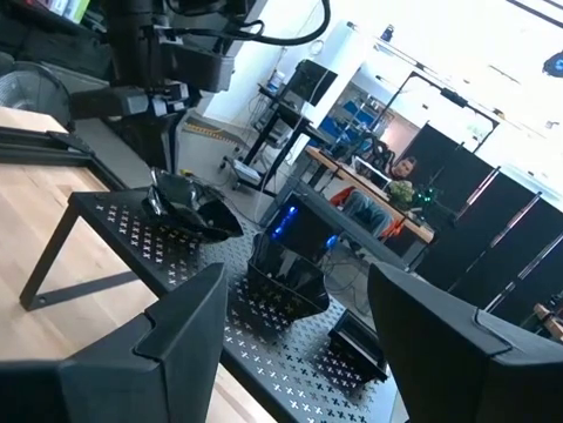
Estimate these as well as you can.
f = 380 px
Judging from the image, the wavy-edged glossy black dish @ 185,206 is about 98 mm long.
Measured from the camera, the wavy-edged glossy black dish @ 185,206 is 376 mm away.
